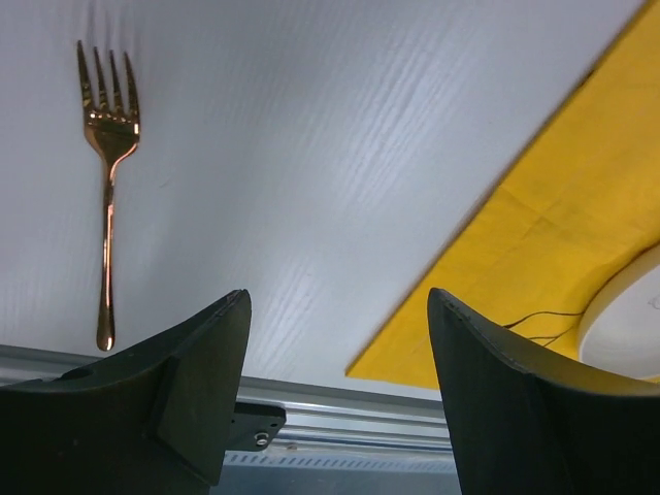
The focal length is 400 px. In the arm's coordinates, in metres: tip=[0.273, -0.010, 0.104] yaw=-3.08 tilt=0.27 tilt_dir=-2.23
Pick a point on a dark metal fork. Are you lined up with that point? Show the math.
Dark metal fork: at (110, 128)
Where the gripper would land: (309, 180)
Error right in the image ~ -0.090 m
Error up in the image ~ 0.039 m
Image right, in the arm's axes = (cos(yaw), sin(yaw)) = (cos(-3.08), sin(-3.08)) = (-0.998, -0.062)
Image up, in the arm's axes = (-sin(yaw), cos(yaw)) = (0.062, -0.998)
Move = error right * image right + error up * image up = -0.090 * (-0.998, -0.062) + 0.039 * (0.062, -0.998) = (0.092, -0.033) m
Target = tip + move = (0.273, -0.010) + (0.092, -0.033) = (0.365, -0.043) m
Distance to move = sqrt(0.092**2 + (-0.033)**2) = 0.098 m
Lined up (within 0.02 m)? 0.098 >= 0.02, so no
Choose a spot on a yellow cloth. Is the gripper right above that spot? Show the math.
Yellow cloth: at (573, 211)
Where the gripper would land: (309, 180)
Error right in the image ~ 0.173 m
Error up in the image ~ -0.040 m
Image right, in the arm's axes = (cos(yaw), sin(yaw)) = (cos(-3.08), sin(-3.08)) = (-0.998, -0.062)
Image up, in the arm's axes = (-sin(yaw), cos(yaw)) = (0.062, -0.998)
Move = error right * image right + error up * image up = 0.173 * (-0.998, -0.062) + (-0.040) * (0.062, -0.998) = (-0.175, 0.029) m
Target = tip + move = (0.273, -0.010) + (-0.175, 0.029) = (0.098, 0.019) m
Distance to move = sqrt((-0.175)**2 + 0.029**2) = 0.177 m
Lined up (within 0.02 m)? 0.177 >= 0.02, so no
